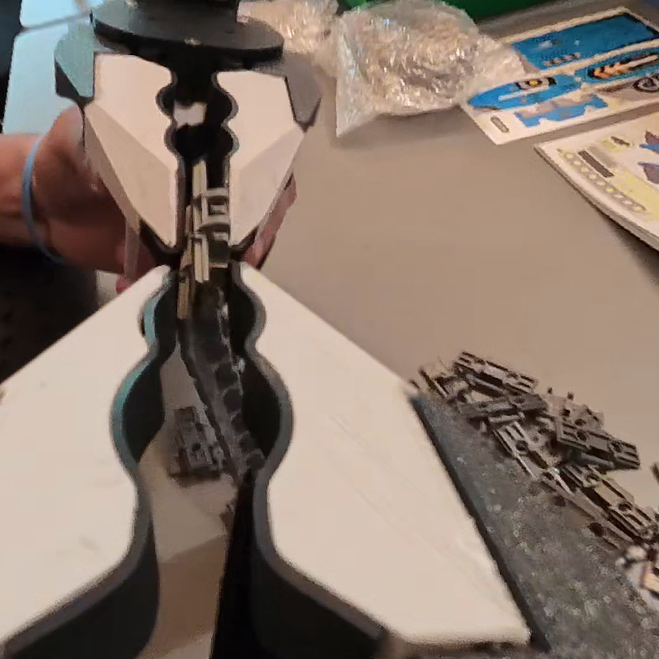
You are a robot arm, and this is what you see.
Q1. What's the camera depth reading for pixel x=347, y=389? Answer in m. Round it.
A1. 0.10

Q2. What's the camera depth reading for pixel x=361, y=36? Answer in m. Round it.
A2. 0.49

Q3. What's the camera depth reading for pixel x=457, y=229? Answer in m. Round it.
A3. 0.41

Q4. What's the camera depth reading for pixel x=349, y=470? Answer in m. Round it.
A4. 0.08

